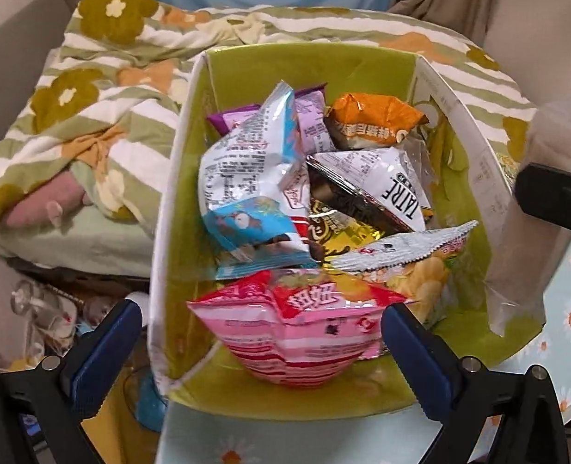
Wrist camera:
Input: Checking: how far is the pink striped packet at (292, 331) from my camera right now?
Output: 13.2 cm
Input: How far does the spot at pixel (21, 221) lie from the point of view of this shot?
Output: 47.7 cm
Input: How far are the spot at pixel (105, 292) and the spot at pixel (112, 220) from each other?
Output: 51.3 cm
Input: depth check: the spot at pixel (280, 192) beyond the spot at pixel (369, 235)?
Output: Nope
